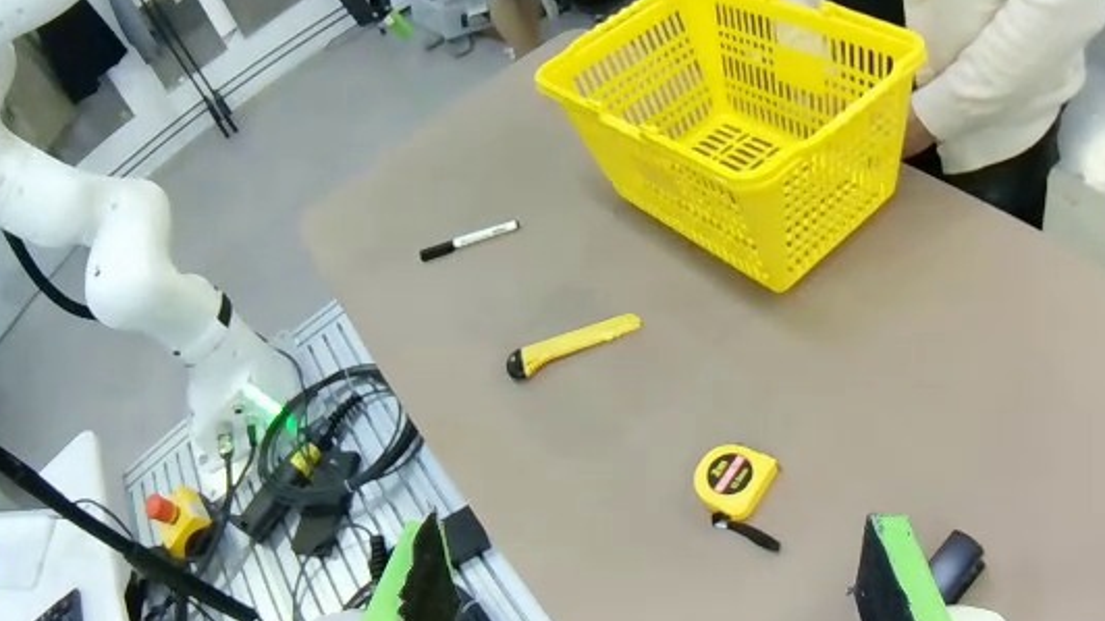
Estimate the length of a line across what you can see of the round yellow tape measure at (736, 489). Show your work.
Actual size ~ 7.4 cm
Opposite edges: (735, 445), (737, 532)
Size in the image = sqrt((737 - 735)**2 + (532 - 445)**2) = 87 px
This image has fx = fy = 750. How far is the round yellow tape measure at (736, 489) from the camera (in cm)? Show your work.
Depth = focal length * actual size / size in the image = 750 * 7.4 / 87 = 63.8 cm
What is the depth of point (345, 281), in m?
0.967
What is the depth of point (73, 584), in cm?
83.8
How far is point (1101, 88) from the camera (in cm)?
211.5
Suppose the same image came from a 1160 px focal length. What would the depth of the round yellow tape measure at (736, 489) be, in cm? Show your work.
Depth = focal length * actual size / size in the image = 1160 * 7.4 / 87 = 98.7 cm
